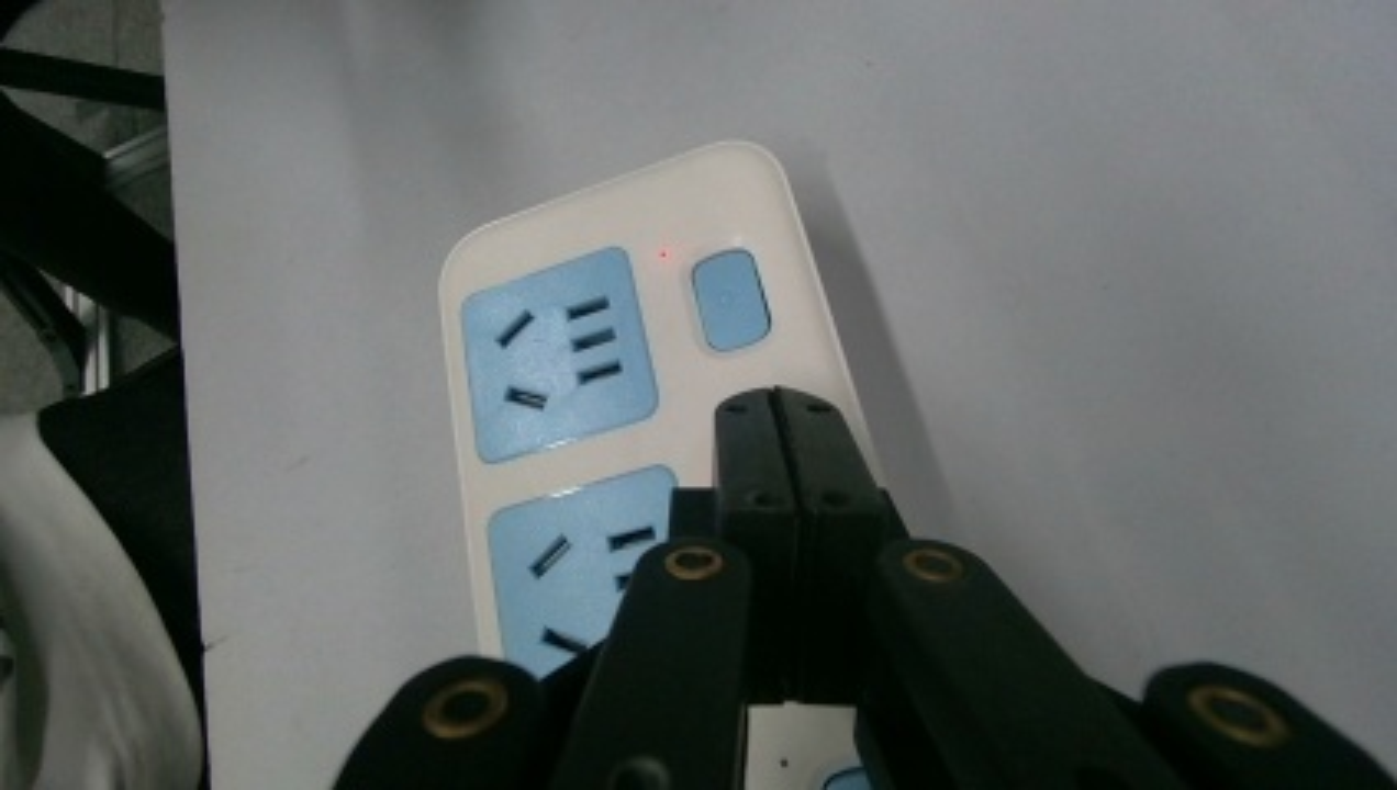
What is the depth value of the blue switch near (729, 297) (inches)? 4.9 inches.
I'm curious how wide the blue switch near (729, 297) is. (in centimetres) 1.2 centimetres.
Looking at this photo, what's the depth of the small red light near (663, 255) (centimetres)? 12.9 centimetres.
